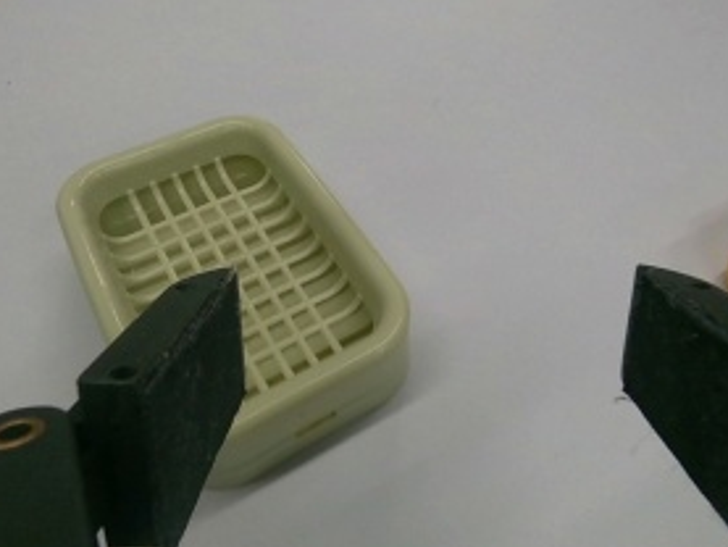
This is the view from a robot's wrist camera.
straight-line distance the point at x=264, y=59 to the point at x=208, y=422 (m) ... 0.259
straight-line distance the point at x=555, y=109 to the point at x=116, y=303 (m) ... 0.223
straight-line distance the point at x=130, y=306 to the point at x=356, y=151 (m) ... 0.125
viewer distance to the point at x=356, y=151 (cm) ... 26.0
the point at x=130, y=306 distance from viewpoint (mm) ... 181
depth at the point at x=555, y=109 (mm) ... 283
